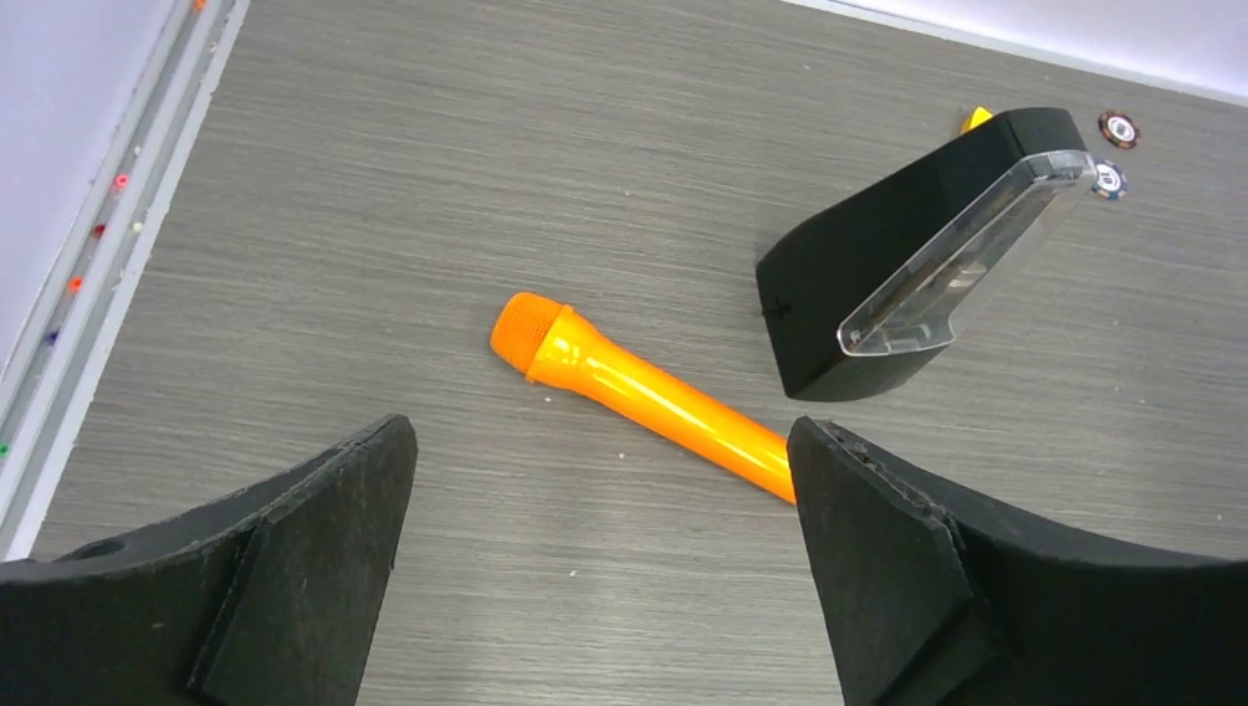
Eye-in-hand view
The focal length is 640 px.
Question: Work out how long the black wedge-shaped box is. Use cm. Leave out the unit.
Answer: 19.8

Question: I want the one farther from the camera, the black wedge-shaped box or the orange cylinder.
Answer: orange cylinder

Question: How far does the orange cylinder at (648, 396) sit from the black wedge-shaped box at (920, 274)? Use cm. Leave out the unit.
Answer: 15.6

